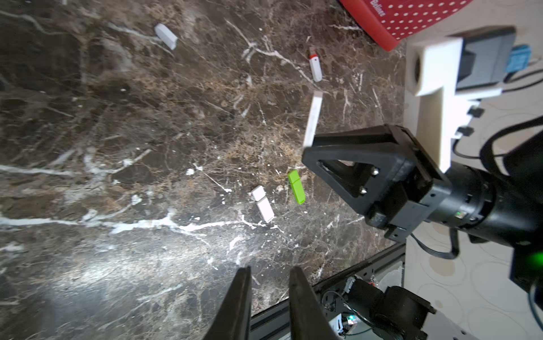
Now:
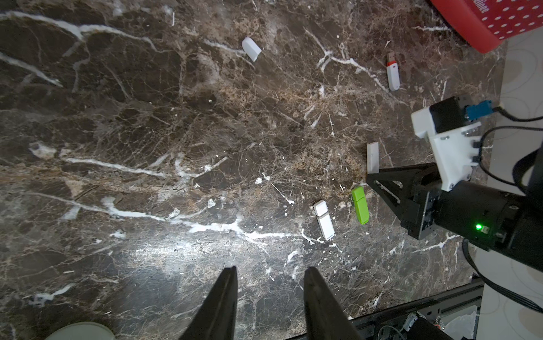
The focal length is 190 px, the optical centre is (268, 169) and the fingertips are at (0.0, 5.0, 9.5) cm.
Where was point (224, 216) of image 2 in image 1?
[154, 211]
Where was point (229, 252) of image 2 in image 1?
[163, 248]
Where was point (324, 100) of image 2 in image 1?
[252, 90]
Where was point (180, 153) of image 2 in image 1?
[90, 148]
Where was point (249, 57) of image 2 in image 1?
[166, 45]
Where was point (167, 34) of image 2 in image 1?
[58, 13]
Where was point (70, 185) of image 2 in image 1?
out of view
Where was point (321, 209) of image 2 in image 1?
[259, 194]
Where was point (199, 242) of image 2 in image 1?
[126, 243]
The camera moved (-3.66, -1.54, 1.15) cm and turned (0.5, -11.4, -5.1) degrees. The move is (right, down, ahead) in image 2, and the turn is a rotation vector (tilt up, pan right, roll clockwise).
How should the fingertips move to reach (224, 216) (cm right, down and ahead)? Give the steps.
In image 1: (154, 211)
Lens distortion: small
With the camera's turn undone = (154, 211) rotated by (-0.5, 11.4, 5.1) degrees = (197, 201)
Shift in x = 197 - 224 = -27 px
Pixels from centre = 197 - 268 = -71 px
Depth = (focal length * move right - pixels from centre * move ahead) / shift = (190 * (-3.66) - (-71) * 1.15) / (-27) = (-695.4 - (-81.65)) / (-27) = -613.75 / (-27) = 22.7 cm
Right of the camera: about -5.3 cm
Down from the camera: about 5.2 cm
Offset = (right, down, depth) - fingertips = (-5.3, 5.2, 22.7) - (0.0, 5.0, 9.5) = (-5.3, 0.2, 13.2) cm
Is that point where the fingertips would close? no
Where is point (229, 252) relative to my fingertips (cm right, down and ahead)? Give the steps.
In image 1: (163, 248)
Lens distortion: small
With the camera's turn undone = (163, 248) rotated by (-0.5, 11.4, 5.1) degrees = (202, 236)
Shift in x = 202 - 229 = -27 px
Pixels from centre = 202 - 268 = -66 px
Depth = (focal length * move right - pixels from centre * move ahead) / shift = (190 * (-3.66) - (-66) * 1.15) / (-27) = (-695.4 - (-75.9)) / (-27) = -619.5 / (-27) = 22.9 cm
Right of the camera: about -4.7 cm
Down from the camera: about 9.3 cm
Offset = (right, down, depth) - fingertips = (-4.7, 9.3, 22.9) - (0.0, 5.0, 9.5) = (-4.7, 4.3, 13.4) cm
Is that point where the fingertips would close? no
